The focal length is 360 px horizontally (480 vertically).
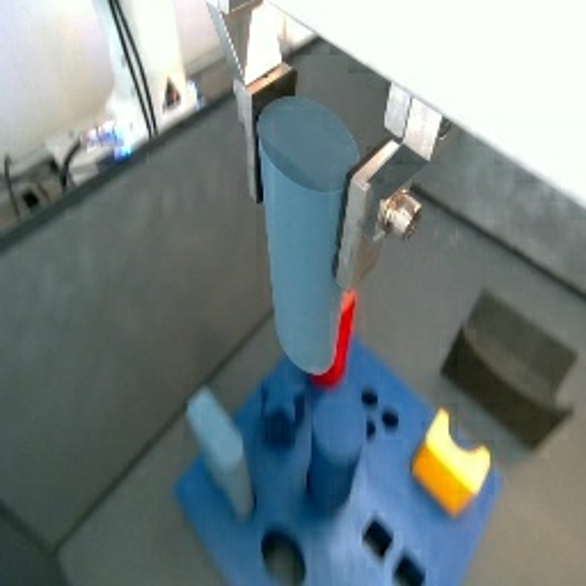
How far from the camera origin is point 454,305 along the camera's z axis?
1.689ft

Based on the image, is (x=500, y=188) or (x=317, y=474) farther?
(x=500, y=188)

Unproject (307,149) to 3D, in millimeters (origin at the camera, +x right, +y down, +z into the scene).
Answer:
(8, -39, 127)

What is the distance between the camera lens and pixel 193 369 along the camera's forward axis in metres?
0.445

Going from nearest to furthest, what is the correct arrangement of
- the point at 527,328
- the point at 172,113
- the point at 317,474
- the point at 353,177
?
1. the point at 353,177
2. the point at 317,474
3. the point at 527,328
4. the point at 172,113

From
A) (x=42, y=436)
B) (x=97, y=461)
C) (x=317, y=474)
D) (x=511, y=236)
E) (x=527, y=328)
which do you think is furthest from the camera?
(x=511, y=236)

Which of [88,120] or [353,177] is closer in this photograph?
[353,177]

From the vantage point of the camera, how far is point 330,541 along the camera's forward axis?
1.055 feet

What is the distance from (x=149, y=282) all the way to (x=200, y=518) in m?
0.202

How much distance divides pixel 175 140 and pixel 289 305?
1.086 feet

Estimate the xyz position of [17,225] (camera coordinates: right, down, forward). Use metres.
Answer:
(-0.260, -0.051, 0.343)

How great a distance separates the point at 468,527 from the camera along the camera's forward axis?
0.325 m

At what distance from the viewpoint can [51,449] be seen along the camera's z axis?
358 millimetres

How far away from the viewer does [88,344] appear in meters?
0.377

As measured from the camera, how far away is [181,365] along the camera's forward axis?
0.437 meters

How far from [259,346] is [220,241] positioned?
116 millimetres

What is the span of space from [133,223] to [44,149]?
55.6cm

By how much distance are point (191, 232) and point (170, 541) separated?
26.0 centimetres

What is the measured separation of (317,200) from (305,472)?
27.9cm

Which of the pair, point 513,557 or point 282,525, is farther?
point 513,557

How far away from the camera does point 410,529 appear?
325 mm

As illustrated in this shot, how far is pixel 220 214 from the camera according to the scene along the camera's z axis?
0.464 meters

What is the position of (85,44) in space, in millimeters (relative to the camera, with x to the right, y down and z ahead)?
(-444, -418, 786)
